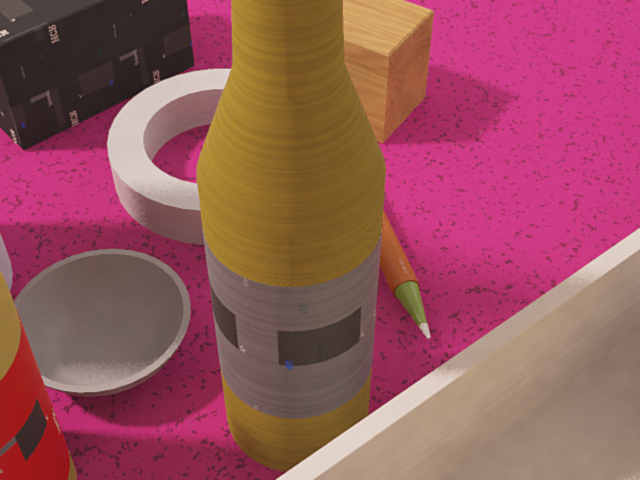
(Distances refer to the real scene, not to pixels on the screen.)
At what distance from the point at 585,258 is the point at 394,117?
129 millimetres

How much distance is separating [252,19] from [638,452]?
9.71 inches

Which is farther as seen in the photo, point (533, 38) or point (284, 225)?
point (533, 38)

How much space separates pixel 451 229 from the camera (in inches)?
18.42

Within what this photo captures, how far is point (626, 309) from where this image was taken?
392 mm

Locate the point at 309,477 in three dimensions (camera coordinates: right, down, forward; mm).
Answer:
(-3, 74, 290)

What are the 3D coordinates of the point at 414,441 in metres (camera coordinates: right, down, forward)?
(0.033, 0.070, 0.326)

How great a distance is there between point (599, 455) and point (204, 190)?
20.3cm

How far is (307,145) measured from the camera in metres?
0.262

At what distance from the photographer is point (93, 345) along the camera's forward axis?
413 millimetres

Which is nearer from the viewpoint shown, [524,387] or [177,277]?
[524,387]

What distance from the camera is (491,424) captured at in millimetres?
368

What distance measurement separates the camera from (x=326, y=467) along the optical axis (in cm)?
29.2

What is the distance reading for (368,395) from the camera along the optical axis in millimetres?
374

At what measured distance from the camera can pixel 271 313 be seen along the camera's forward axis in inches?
11.87

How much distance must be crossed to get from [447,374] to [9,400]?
0.471 feet

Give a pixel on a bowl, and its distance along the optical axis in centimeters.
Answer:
(103, 320), 42.2 centimeters

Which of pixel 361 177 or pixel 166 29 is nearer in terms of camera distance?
pixel 361 177
